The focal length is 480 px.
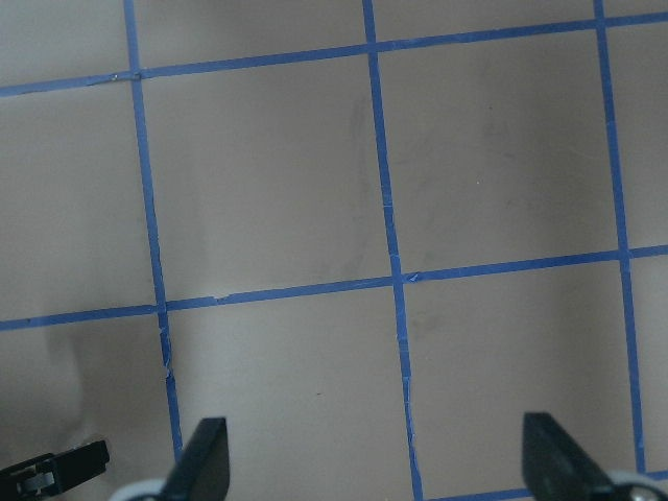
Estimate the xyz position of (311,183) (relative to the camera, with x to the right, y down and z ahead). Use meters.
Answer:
(-0.024, -0.070, 0.495)

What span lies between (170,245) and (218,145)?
0.113 metres

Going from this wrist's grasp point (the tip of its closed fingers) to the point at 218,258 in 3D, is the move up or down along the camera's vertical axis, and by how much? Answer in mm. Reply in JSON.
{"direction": "up", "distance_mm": 51}

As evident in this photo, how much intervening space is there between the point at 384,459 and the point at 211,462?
419mm

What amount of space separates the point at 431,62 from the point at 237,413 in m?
0.412

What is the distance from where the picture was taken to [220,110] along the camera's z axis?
491 mm

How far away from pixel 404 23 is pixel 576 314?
348 mm

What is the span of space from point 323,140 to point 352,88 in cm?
6.1

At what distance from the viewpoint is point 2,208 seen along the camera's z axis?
1.610 feet

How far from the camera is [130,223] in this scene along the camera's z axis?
0.493m

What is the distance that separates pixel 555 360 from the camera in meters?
0.504

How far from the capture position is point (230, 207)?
19.47 inches

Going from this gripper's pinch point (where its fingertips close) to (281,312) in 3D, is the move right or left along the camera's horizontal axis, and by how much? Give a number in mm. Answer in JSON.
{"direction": "left", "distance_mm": 68}

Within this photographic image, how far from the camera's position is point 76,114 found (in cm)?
48.9

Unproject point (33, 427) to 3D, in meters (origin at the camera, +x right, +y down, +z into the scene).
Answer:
(-0.311, 0.181, 0.497)

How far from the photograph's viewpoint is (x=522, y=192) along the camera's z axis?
49.8cm

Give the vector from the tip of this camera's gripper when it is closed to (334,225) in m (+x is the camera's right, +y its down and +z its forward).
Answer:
(-0.013, -0.085, 0.336)

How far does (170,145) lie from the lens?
0.492 m

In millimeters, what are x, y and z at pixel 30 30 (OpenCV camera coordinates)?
(-308, -224, 486)

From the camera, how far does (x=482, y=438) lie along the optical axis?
0.505 metres

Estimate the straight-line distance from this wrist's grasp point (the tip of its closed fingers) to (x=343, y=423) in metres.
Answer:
0.363

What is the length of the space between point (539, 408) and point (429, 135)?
1.004 feet
